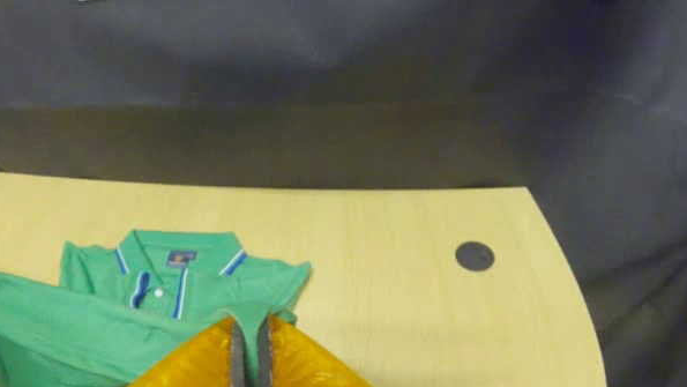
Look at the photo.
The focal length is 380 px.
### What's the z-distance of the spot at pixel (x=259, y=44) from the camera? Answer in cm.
36.3 centimeters

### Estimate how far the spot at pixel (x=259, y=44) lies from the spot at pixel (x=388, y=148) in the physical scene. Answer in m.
0.224 meters

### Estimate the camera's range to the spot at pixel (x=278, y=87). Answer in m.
0.400 meters

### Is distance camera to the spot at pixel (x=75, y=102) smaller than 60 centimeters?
yes

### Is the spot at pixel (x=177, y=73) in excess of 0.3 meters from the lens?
yes

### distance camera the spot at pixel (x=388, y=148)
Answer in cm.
48.3 centimeters

